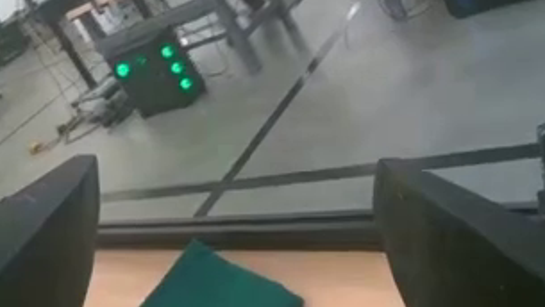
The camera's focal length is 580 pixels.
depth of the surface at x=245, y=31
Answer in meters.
approx. 2.89 m
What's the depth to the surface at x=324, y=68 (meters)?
approx. 2.75 m
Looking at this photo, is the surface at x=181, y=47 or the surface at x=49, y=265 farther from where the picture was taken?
the surface at x=181, y=47
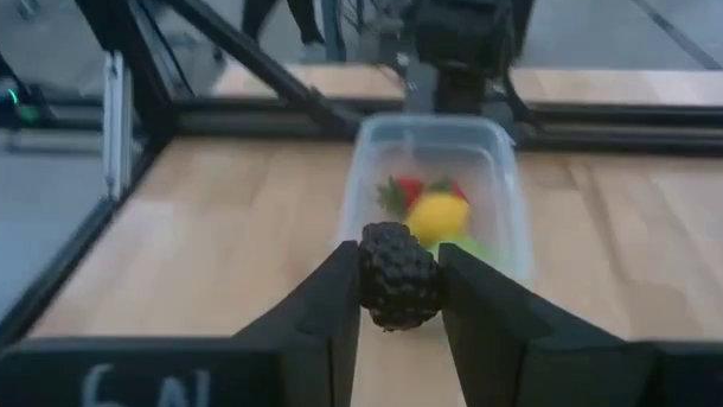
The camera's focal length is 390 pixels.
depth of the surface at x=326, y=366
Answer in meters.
approx. 0.06 m
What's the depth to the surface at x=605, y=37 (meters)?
approx. 2.35 m
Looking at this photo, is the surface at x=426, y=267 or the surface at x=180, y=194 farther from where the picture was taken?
the surface at x=180, y=194
